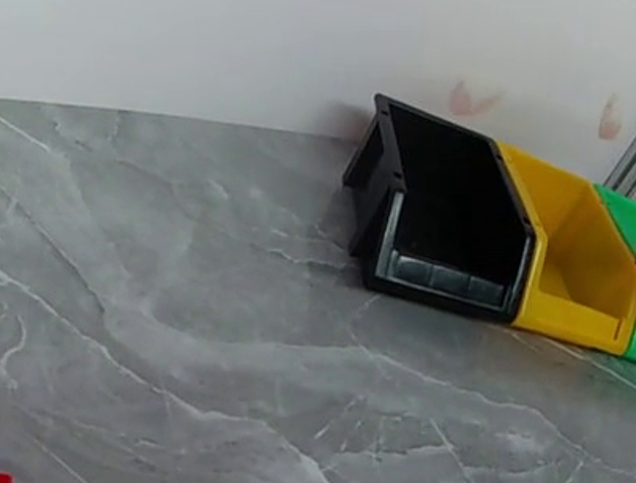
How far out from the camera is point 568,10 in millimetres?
617

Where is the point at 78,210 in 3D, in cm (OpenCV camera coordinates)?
(-16.0, -2.1, 42.4)

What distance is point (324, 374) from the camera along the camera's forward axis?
405mm

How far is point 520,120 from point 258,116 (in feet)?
0.985

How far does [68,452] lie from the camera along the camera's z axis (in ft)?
0.973

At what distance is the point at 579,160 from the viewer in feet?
2.585

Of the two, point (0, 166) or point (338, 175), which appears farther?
point (338, 175)

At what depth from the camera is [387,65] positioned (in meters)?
0.597

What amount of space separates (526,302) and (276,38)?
0.292 m

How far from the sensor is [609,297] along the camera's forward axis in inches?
20.96

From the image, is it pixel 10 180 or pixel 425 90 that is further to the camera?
pixel 425 90

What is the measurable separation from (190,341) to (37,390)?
3.90 inches

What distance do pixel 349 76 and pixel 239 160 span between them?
13.3 cm

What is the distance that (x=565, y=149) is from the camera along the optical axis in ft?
2.503

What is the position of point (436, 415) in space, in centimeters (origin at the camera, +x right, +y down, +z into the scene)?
(7.6, 11.2, 41.4)

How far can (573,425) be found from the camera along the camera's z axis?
18.09 inches

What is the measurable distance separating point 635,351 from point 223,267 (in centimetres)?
34.7

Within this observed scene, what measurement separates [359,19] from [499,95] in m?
0.197

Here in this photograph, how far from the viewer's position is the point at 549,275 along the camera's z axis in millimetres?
605

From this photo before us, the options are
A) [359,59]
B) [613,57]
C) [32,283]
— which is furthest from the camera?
[613,57]

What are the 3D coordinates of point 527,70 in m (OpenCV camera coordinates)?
(0.219, -0.180, 0.656)

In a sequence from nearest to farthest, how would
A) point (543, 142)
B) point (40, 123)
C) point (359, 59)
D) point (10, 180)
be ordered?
point (10, 180) → point (40, 123) → point (359, 59) → point (543, 142)

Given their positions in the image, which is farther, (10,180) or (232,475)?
(10,180)
